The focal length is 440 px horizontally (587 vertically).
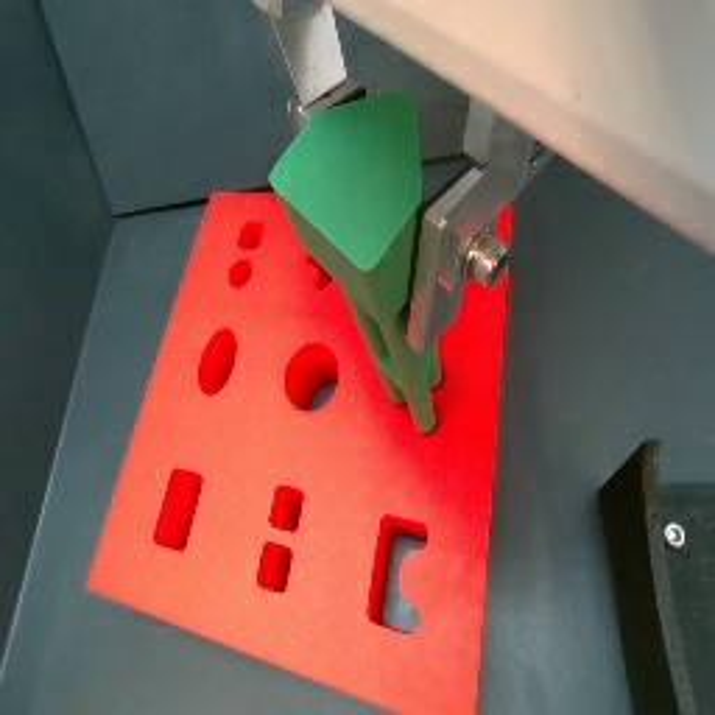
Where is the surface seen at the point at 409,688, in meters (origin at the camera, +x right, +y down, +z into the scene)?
(0.029, 0.118, 0.209)

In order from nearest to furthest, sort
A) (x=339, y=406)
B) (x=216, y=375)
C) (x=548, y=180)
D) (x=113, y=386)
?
(x=339, y=406) < (x=216, y=375) < (x=548, y=180) < (x=113, y=386)

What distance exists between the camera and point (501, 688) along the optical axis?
24.2 centimetres

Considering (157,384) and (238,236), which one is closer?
(157,384)

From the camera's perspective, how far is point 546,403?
287mm

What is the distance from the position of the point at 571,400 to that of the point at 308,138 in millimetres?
234

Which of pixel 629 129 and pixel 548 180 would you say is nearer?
pixel 629 129

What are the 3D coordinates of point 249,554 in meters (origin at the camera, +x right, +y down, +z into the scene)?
(-0.056, 0.083, 0.247)

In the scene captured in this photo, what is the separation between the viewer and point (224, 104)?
0.39 metres

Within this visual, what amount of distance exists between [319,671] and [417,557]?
0.215 ft

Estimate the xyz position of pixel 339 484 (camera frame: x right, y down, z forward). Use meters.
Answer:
(-0.006, 0.053, 0.249)

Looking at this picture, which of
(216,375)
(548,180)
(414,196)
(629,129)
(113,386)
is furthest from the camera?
(113,386)

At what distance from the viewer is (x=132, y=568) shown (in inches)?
10.27

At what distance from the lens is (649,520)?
19.9 centimetres

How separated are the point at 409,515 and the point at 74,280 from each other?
0.34 m

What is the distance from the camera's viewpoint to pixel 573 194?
1.093 feet

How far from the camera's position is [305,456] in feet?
0.85

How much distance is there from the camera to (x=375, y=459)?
24.9 cm

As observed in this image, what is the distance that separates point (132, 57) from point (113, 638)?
0.36 meters

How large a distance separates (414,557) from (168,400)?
178 mm

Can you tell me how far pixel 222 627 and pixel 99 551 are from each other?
0.09m

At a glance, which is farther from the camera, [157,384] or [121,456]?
[121,456]

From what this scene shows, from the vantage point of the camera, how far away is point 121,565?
10.34 inches
